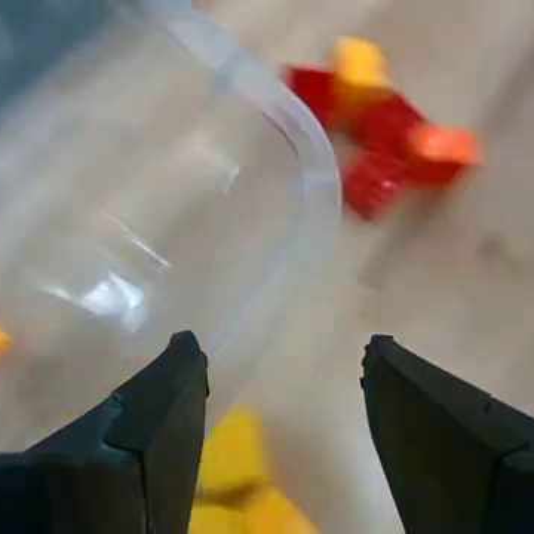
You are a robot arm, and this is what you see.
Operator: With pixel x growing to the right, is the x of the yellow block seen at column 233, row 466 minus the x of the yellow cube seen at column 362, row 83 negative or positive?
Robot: Negative
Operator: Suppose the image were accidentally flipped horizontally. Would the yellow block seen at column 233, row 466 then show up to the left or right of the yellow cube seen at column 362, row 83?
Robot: Right
